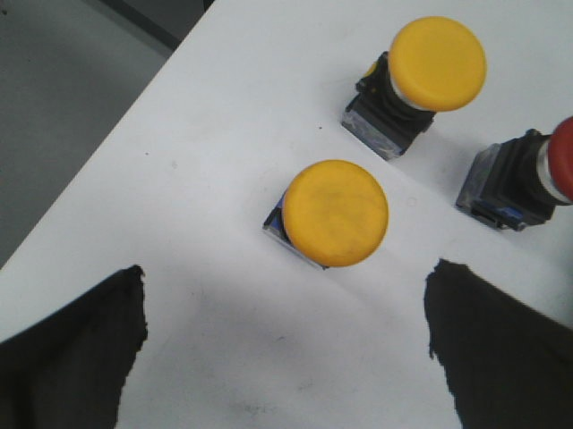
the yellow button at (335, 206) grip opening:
4 cm
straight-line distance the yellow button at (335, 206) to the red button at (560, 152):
9 cm
